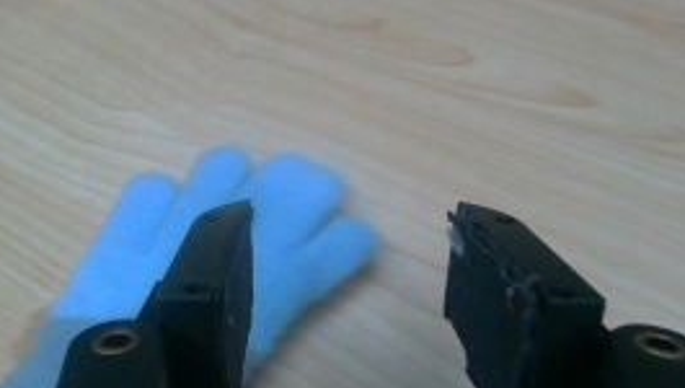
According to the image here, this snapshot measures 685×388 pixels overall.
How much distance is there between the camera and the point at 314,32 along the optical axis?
25.1 cm

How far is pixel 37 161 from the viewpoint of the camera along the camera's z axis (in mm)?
209

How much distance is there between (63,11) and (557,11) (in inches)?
8.86

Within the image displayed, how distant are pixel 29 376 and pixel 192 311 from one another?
0.382 ft

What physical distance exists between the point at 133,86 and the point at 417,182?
0.408 ft

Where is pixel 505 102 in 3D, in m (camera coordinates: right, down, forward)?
(0.063, -0.036, 0.228)

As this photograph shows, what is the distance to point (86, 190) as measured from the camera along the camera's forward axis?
202 mm

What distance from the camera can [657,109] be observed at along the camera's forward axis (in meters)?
0.226

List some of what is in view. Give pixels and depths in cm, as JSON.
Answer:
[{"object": "blue glove", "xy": [293, 208], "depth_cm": 18.6}]

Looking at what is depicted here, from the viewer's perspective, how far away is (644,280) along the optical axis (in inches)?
7.30

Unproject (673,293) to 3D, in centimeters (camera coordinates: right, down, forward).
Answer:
(10.3, 3.1, 18.3)

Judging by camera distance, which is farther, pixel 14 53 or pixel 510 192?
pixel 14 53

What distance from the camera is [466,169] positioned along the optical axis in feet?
0.687

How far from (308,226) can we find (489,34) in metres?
0.127

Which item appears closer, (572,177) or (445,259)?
(445,259)

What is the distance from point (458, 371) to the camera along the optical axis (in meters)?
0.168

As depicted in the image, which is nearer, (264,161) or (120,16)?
(264,161)

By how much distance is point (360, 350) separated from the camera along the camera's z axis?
0.170m
